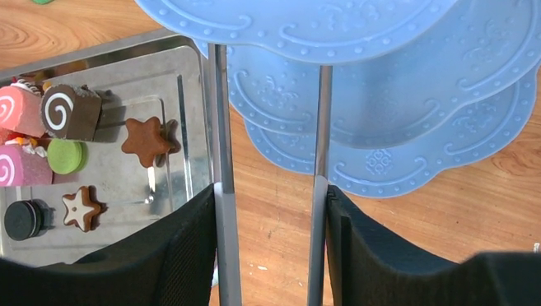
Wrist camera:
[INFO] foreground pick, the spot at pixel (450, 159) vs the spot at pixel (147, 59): spot at pixel (450, 159)
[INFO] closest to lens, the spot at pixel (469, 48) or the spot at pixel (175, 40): spot at pixel (469, 48)
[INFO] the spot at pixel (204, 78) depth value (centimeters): 34.8
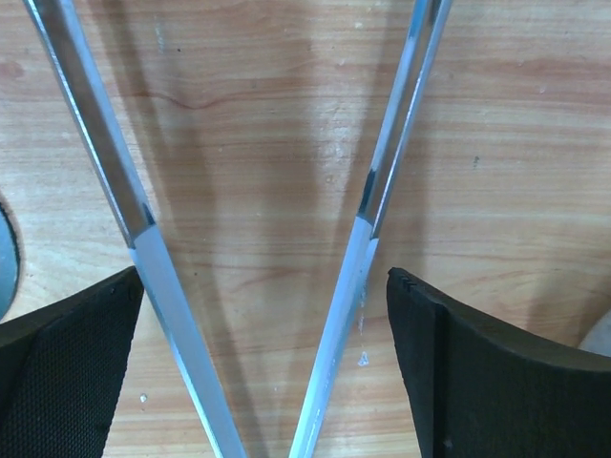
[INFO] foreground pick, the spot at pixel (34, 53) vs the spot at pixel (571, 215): spot at pixel (34, 53)
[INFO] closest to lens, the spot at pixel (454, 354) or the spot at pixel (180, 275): spot at pixel (454, 354)
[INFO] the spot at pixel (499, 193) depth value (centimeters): 15.0
